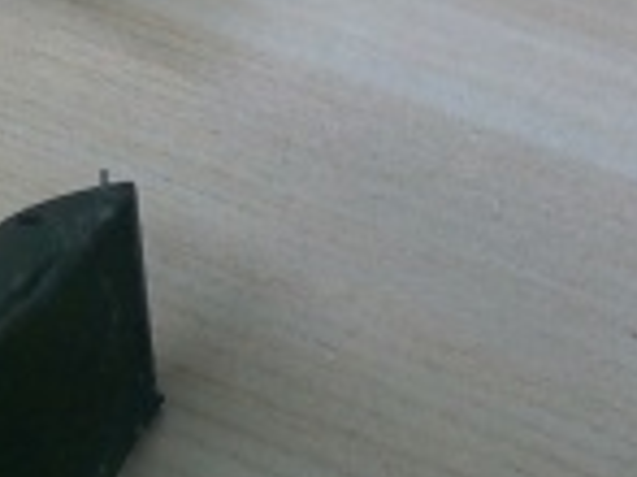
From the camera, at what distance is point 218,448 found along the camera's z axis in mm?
102

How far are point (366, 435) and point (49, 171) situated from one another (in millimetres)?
50

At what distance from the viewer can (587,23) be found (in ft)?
0.383

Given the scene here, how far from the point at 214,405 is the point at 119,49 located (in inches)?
1.94

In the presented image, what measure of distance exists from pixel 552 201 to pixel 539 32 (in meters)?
0.024

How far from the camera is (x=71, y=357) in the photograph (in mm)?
77

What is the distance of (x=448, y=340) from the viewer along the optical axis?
10.2cm

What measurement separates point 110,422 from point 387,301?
34mm

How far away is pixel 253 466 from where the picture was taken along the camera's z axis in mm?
100

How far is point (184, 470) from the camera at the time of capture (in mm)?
101

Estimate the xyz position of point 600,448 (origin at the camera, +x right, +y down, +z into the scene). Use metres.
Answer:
(0.029, 0.022, 0.095)

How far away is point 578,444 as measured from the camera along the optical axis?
3.76 inches

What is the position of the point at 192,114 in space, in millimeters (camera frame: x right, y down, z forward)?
(-15, -15, 119)

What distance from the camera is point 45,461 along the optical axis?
74 millimetres

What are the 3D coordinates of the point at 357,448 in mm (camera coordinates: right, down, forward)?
(4, 21, 99)

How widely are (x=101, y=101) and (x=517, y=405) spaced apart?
0.063m

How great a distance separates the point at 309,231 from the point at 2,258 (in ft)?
0.136

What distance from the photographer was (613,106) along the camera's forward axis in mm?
111
